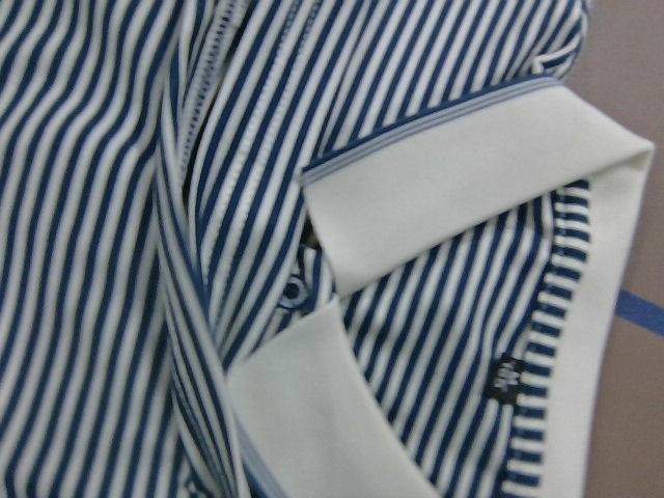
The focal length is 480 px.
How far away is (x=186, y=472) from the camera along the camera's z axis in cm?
14.2

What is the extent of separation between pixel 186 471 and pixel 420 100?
0.461 ft

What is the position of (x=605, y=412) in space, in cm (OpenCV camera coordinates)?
(9.5, 5.8, 16.7)

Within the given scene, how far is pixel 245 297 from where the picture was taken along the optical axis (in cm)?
14.8

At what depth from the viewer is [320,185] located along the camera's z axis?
0.507 ft

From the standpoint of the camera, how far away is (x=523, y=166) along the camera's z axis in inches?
6.50

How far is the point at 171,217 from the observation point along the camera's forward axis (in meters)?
0.143

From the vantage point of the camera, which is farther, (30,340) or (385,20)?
(385,20)

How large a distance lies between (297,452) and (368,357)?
3.6 cm

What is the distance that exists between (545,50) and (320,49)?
8.3cm

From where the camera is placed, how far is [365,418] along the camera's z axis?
0.486 ft

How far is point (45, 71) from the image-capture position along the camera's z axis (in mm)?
149

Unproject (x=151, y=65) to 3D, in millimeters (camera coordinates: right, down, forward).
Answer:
(-58, -58, 152)

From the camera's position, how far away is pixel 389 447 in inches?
5.81

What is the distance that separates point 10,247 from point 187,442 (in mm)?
78

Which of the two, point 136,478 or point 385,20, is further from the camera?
point 385,20

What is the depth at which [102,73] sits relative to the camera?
5.95 inches

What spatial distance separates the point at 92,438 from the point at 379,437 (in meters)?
0.085

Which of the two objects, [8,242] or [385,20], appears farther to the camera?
[385,20]

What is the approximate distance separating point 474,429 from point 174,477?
93mm

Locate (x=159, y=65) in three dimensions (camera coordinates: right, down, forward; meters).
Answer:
(-0.055, -0.058, 0.152)
